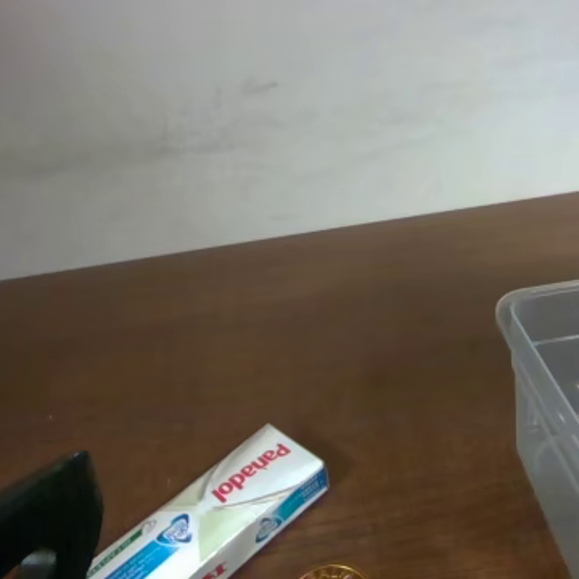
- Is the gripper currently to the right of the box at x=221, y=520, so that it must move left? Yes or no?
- Yes
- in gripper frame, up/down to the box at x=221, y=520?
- That's 14.1 cm down, gripper frame.
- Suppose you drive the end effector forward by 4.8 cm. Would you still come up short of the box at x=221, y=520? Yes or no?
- Yes
